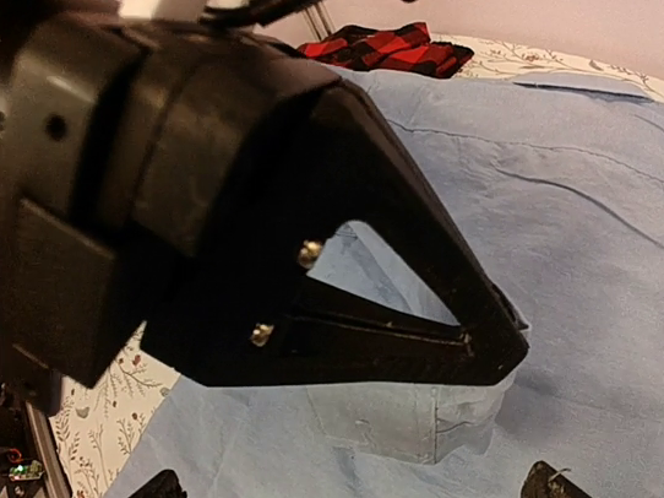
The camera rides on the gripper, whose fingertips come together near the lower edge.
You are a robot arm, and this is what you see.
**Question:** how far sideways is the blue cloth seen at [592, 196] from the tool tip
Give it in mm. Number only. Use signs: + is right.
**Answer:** 189

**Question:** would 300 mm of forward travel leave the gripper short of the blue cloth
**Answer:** No.

